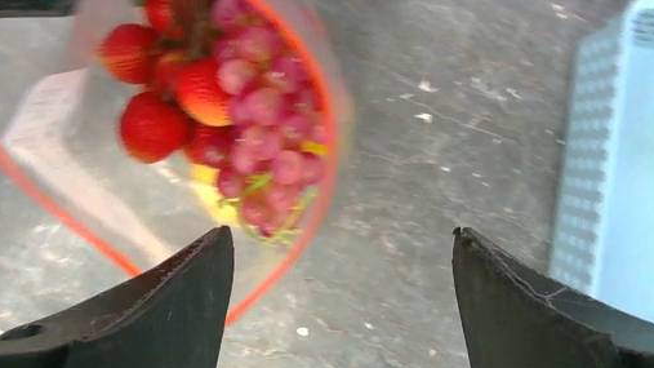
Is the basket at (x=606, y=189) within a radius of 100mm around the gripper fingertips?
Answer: No.
